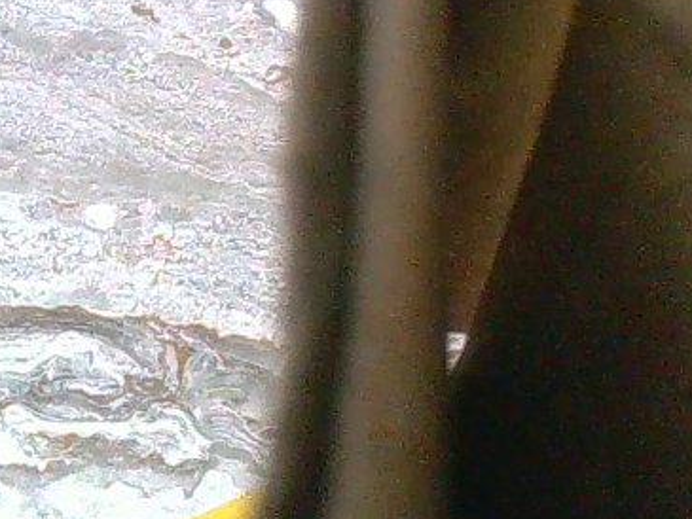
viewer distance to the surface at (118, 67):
294 millimetres
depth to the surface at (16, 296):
288 millimetres
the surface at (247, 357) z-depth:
319 millimetres
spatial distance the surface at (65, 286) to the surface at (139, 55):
93 millimetres
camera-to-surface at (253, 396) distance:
321 millimetres
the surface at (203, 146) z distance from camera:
308 millimetres
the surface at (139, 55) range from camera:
297 millimetres
